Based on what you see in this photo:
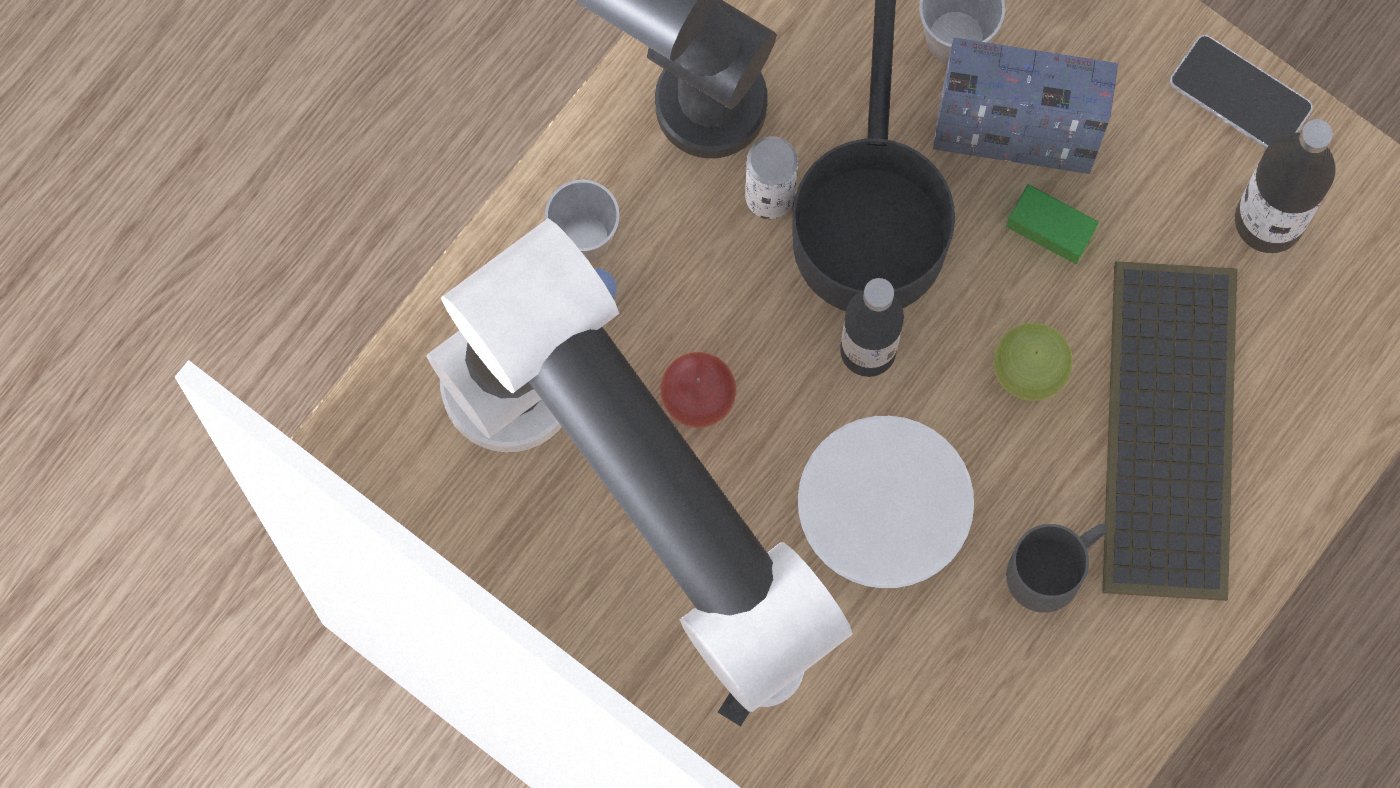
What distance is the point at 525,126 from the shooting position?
475.1 centimetres

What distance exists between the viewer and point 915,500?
3.748 m

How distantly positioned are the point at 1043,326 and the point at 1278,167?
30.1 cm

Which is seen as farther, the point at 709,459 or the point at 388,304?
the point at 388,304

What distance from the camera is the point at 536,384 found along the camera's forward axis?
10.525ft

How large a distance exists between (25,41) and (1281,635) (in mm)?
1838

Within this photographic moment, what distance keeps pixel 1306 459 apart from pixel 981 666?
41.1cm

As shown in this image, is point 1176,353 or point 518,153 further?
point 518,153

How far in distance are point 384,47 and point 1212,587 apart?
5.176 ft

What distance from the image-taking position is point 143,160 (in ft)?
15.551

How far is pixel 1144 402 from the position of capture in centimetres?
375.9

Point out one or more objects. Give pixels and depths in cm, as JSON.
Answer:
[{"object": "keyboard", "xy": [1170, 431], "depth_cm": 375.5}, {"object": "mug", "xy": [1050, 566], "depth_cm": 373.1}]

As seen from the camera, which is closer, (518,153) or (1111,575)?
(1111,575)

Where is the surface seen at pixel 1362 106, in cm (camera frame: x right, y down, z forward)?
(88.4, -38.4, 475.8)

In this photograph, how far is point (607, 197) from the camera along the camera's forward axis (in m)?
3.748

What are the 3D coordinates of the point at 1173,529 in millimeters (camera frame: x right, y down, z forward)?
(495, 142, 3727)

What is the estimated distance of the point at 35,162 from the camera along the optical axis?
4739mm

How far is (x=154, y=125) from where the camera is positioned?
4751 millimetres
